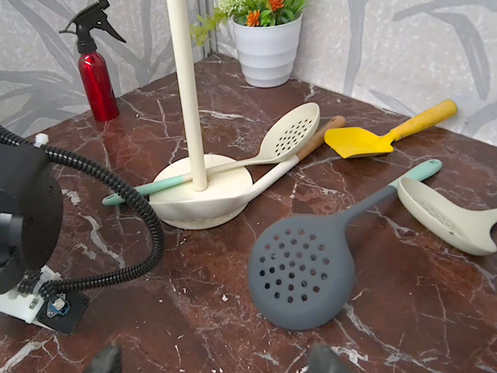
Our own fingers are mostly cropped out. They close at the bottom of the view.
[request] Robot, is the dark grey utensil at column 301, row 265 under 10 centimeters from your finger tips?
[A] No [B] Yes
[reply] [A] No
[request] Please say if the mint-tipped handle at column 159, row 185 is on the left or right of the tool.
[A] right [B] left
[reply] [B] left
[request] How far ahead of your fingertips is the mint-tipped handle at column 159, row 185, counting only the way the gripper faces?
[A] 34.5 centimeters [B] 60.0 centimeters [C] 104.5 centimeters
[reply] [A] 34.5 centimeters
